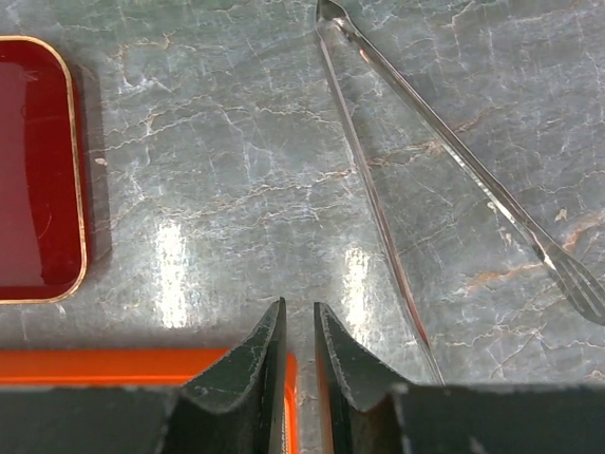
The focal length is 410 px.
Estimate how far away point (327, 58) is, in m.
0.269
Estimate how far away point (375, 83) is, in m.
0.271
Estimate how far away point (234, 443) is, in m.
0.049
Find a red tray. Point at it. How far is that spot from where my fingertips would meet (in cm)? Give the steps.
Where the fingertips would meet: pixel (300, 312), depth ~ 14.9 cm
Red tray: pixel (26, 176), depth ~ 27.8 cm
Ahead = object depth - fingertip depth = 27.8 - 14.9 = 12.9 cm
Right of the fingertips ~ -18.8 cm
Down from the fingertips ~ -7.3 cm
Straight-line distance = sqrt(ahead**2 + right**2 + down**2) = sqrt(12.9**2 + (-18.8)**2 + (-7.3)**2) = 23.9 cm
